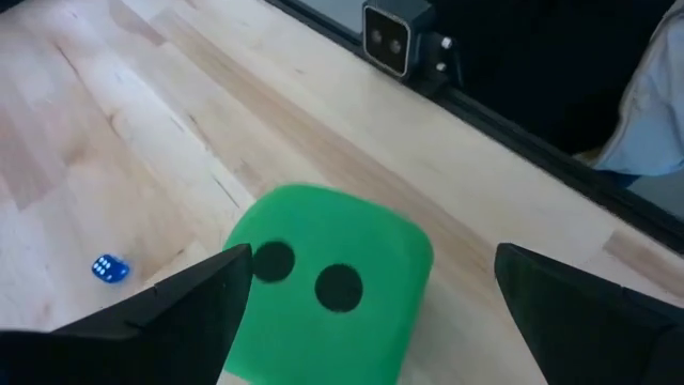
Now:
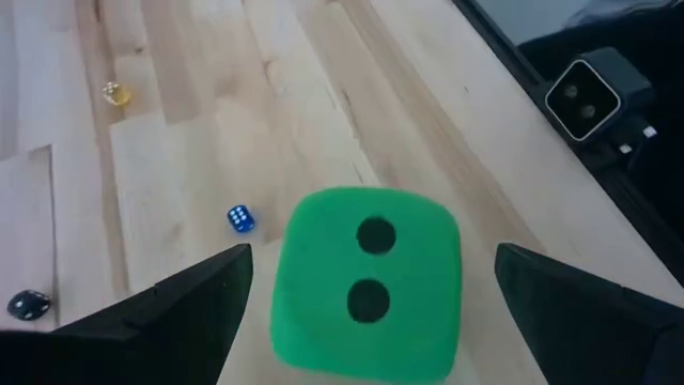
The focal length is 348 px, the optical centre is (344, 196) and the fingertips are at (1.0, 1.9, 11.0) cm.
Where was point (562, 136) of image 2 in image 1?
[394, 78]
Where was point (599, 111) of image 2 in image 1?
[401, 42]
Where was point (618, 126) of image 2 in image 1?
[423, 49]
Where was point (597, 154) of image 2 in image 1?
[427, 80]
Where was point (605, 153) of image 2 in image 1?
[433, 78]
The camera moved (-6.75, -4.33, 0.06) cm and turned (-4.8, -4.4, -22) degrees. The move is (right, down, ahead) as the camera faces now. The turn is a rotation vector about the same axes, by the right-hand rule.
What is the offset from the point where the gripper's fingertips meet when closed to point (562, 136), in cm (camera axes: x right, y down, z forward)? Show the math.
Same point in image 1: (394, 78)
Lens distortion: small
Corrected for the turn = (394, 78) rotated by (4.8, 4.4, 22) degrees = (472, 77)
Shift in x = 472 - 562 = -90 px
Pixels from centre = 472 - 344 = 128 px
Depth = (focal length * move right - pixels from centre * move ahead) / shift = (348 * (-6.75) - 128 * 0.06) / (-90) = (-2349 - 7.68) / (-90) = -2356.68 / (-90) = 26.2 cm
Right of the camera ~ 16.6 cm
Down from the camera ~ -4.6 cm
Offset = (right, down, depth) - fingertips = (16.6, -4.6, 26.2) - (1.0, 1.9, 11.0) = (15.6, -6.5, 15.2) cm
If I closed now, would that point be between the fingertips? no
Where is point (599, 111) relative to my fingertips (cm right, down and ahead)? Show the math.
Same point in image 1: (401, 42)
Lens distortion: small
Corrected for the turn = (401, 42) rotated by (4.8, 4.4, 22) degrees = (494, 43)
Shift in x = 494 - 599 = -105 px
Pixels from centre = 494 - 344 = 150 px
Depth = (focal length * move right - pixels from centre * move ahead) / shift = (348 * (-6.75) - 150 * 0.06) / (-105) = (-2349 - 9) / (-105) = -2358 / (-105) = 22.5 cm
Right of the camera ~ 16.7 cm
Down from the camera ~ -5.5 cm
Offset = (right, down, depth) - fingertips = (16.7, -5.5, 22.5) - (1.0, 1.9, 11.0) = (15.7, -7.4, 11.5) cm
If I closed now, would that point be between the fingertips? no
